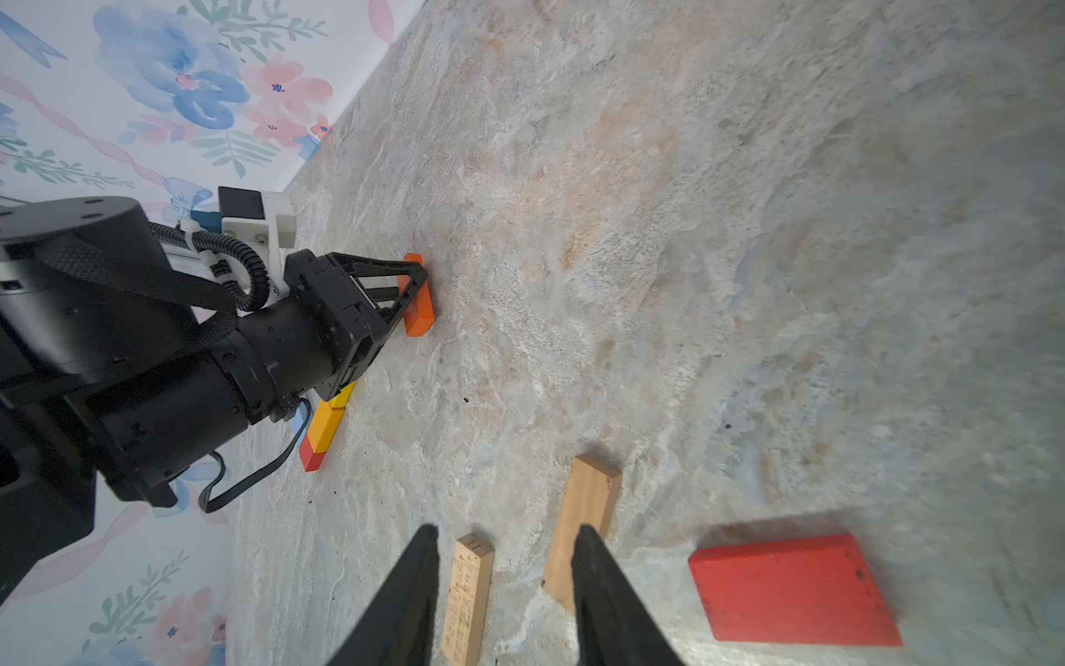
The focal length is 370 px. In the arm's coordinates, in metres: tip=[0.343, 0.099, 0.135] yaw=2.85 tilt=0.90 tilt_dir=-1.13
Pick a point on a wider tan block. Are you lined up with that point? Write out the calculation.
Wider tan block: at (593, 487)
Spot straight below the gripper: (670, 472)
Error right in the image ≈ -0.037 m
Error up in the image ≈ -0.010 m
Image right, in the arm's axes = (cos(yaw), sin(yaw)) = (cos(2.85), sin(2.85)) = (-0.958, 0.287)
Image up, in the arm's axes = (-sin(yaw), cos(yaw)) = (-0.287, -0.958)
Move = error right * image right + error up * image up = -0.037 * (-0.958, 0.287) + (-0.010) * (-0.287, -0.958) = (0.038, -0.001) m
Goal = tip + move = (0.343, 0.099) + (0.038, -0.001) = (0.381, 0.098) m
Length of the move = sqrt(0.038^2 + (-0.001)^2) = 0.038 m
Lined up (within 0.02 m)? 0.038 >= 0.02, so no
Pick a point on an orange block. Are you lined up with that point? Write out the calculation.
Orange block: at (327, 417)
Spot straight below the gripper: (670, 472)
Error right in the image ≈ -0.346 m
Error up in the image ≈ 0.013 m
Image right, in the arm's axes = (cos(yaw), sin(yaw)) = (cos(2.85), sin(2.85)) = (-0.958, 0.287)
Image up, in the arm's axes = (-sin(yaw), cos(yaw)) = (-0.287, -0.958)
Move = error right * image right + error up * image up = -0.346 * (-0.958, 0.287) + 0.013 * (-0.287, -0.958) = (0.328, -0.112) m
Goal = tip + move = (0.343, 0.099) + (0.328, -0.112) = (0.671, -0.013) m
Length of the move = sqrt(0.328^2 + (-0.112)^2) = 0.347 m
Lined up (within 0.02 m)? 0.347 >= 0.02, so no
